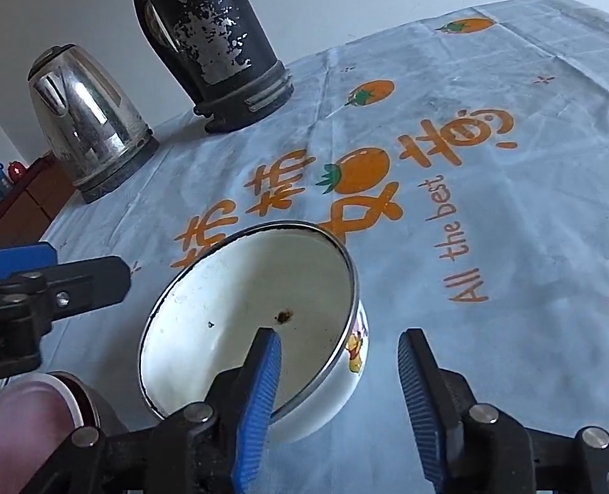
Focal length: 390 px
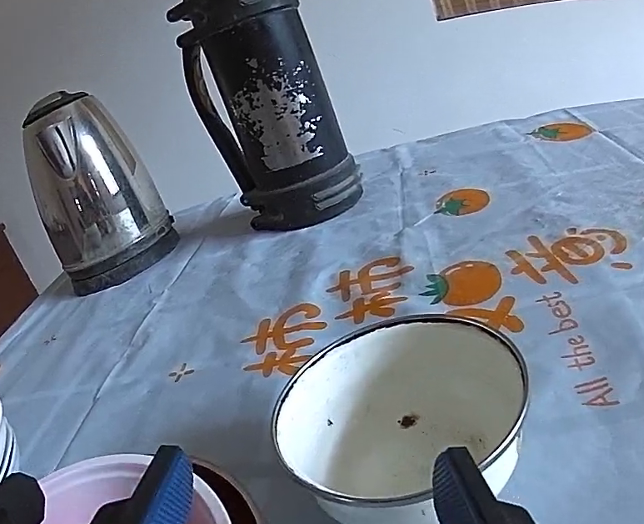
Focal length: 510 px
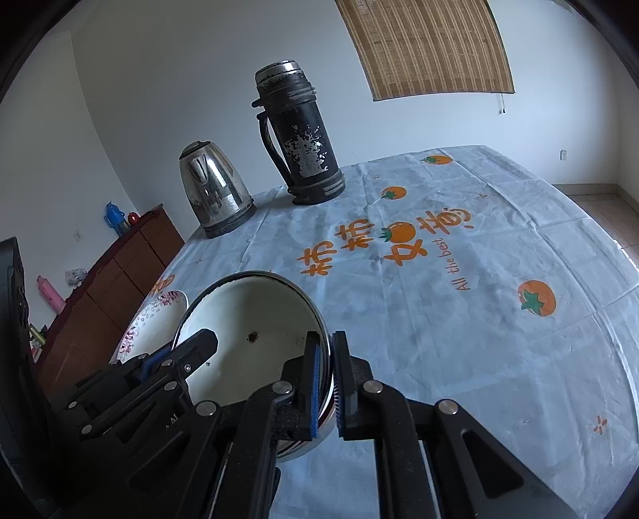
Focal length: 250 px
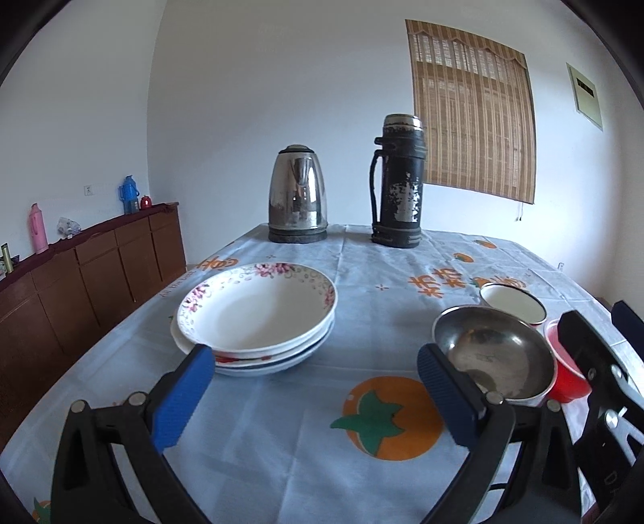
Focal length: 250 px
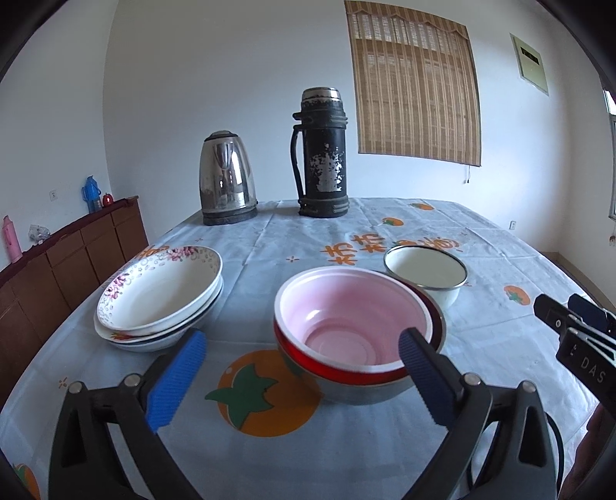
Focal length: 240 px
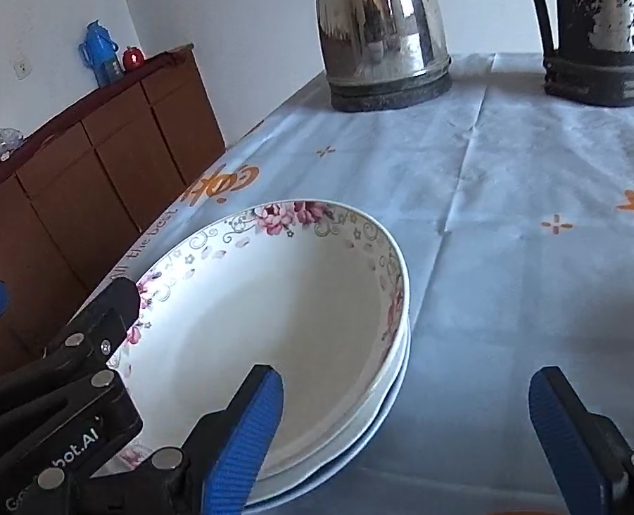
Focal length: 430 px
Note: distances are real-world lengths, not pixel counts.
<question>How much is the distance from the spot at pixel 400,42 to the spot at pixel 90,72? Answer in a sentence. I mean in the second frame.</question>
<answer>It comes to 46.0 inches.</answer>
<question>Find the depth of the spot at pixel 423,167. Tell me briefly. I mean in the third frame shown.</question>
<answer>Around 20.6 inches.</answer>
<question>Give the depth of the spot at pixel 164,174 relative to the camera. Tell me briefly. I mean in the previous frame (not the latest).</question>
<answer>Estimated at 71.2 inches.</answer>
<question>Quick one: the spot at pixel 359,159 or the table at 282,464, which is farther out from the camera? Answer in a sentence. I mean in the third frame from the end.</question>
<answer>It's the spot at pixel 359,159.</answer>
